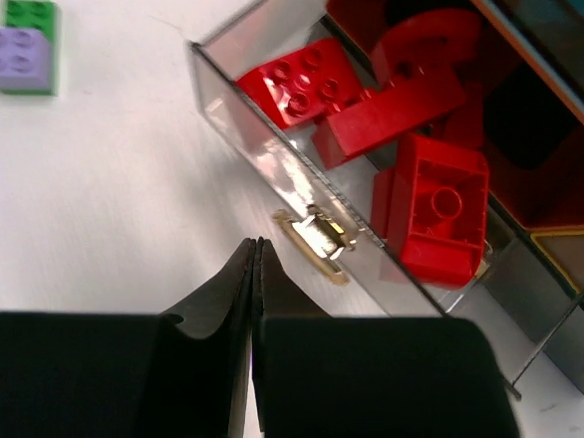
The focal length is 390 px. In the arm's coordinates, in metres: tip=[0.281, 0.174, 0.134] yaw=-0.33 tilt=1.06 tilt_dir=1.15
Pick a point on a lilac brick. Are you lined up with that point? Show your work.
Lilac brick: pixel (15, 60)
Spot straight below the gripper: (235, 257)
Error right in the image ≈ -0.139 m
Error up in the image ≈ 0.114 m
Image right, in the arm's axes = (cos(yaw), sin(yaw)) = (cos(-0.33), sin(-0.33)) = (0.946, -0.324)
Image up, in the arm's axes = (-sin(yaw), cos(yaw)) = (0.324, 0.946)
Move = error right × image right + error up × image up = -0.139 × (0.946, -0.324) + 0.114 × (0.324, 0.946) = (-0.095, 0.153) m
Goal = tip + move = (0.281, 0.174) + (-0.095, 0.153) = (0.186, 0.327) m
Length of the move = √((-0.095)² + 0.153²) = 0.180 m
Lined up (within 0.02 m)? 0.180 ≥ 0.02, so no
